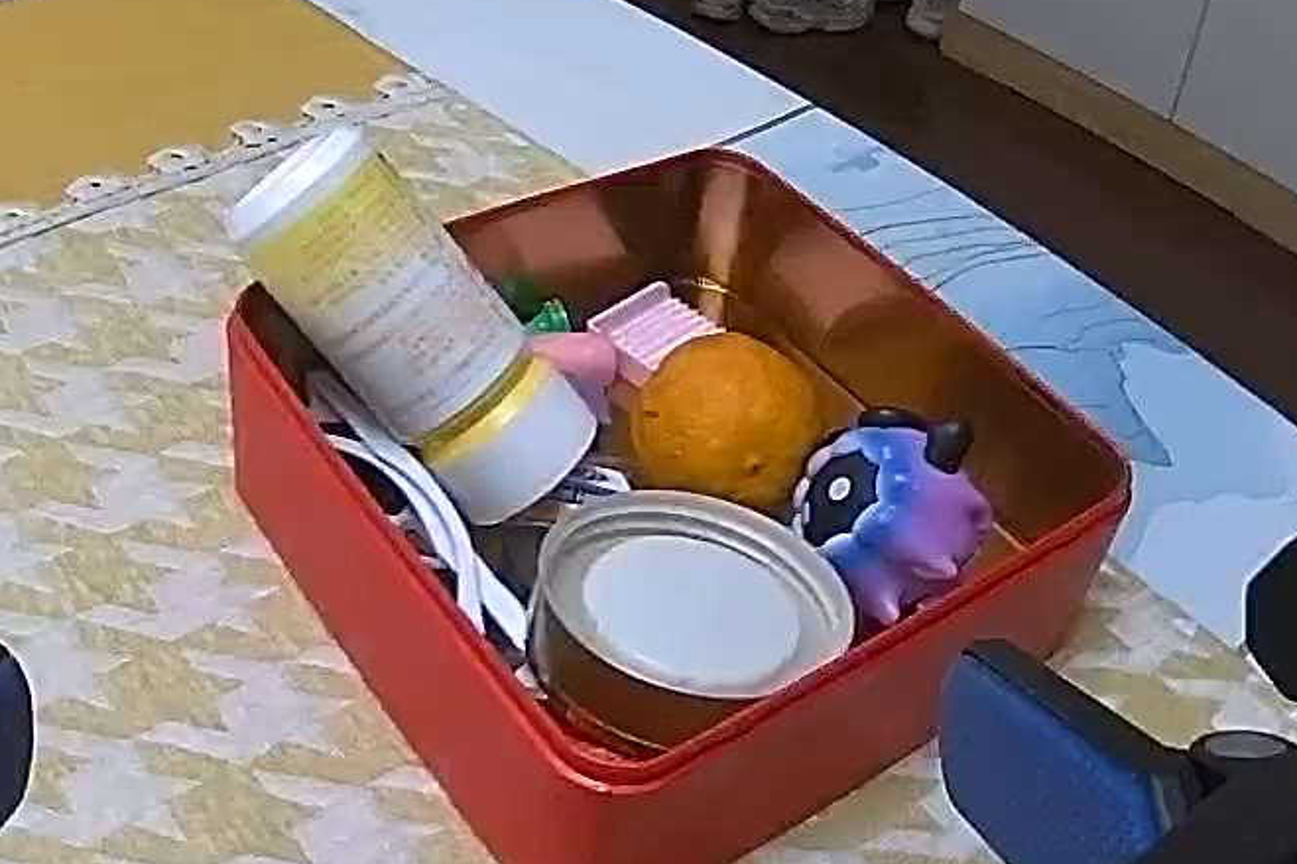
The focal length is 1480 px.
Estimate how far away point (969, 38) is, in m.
2.228
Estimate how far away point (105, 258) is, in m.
0.502
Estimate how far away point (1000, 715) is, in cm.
11.7
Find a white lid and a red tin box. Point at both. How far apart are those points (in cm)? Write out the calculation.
White lid: pixel (506, 455), depth ≈ 37.9 cm
Red tin box: pixel (595, 829), depth ≈ 28.9 cm
Offset across the image ≈ 7.1 cm
Depth offset = 37.9 − 28.9 = 9.0 cm
Distance = √(offset across the image² + depth offset²) = √(7.1² + 9.0²) = 11.5 cm
